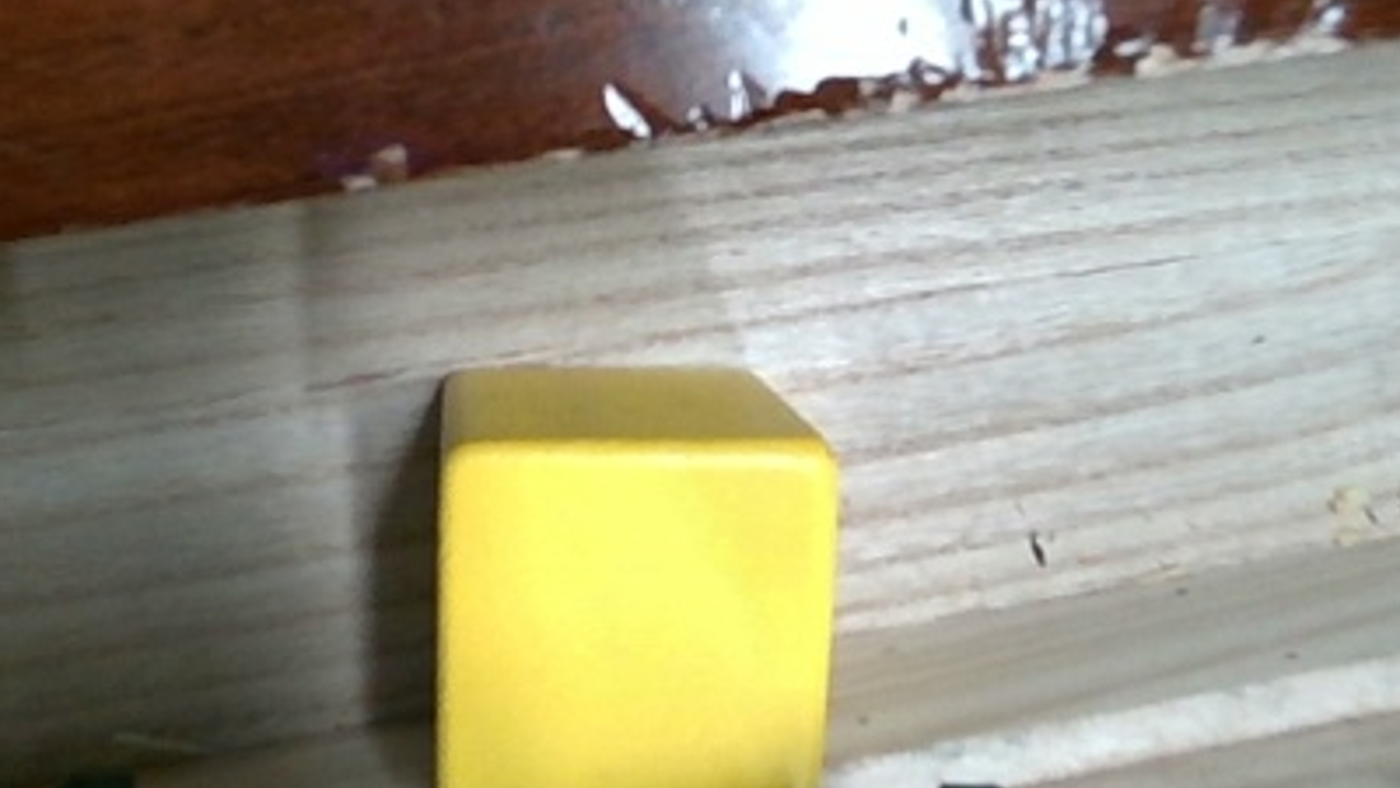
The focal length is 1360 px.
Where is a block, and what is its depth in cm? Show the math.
Position in the image: (642, 520)
Opposite edges: (442, 595), (831, 595)
Size in pixels = 831 - 442 = 389 px
Actual size ≈ 4.9 cm
Distance from the camera = focal length · actual size / size in pixels = 1360 · 4.9 / 389 = 17.1 cm
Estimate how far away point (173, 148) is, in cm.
11.5
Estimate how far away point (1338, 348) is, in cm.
22.8
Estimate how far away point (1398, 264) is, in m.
0.227
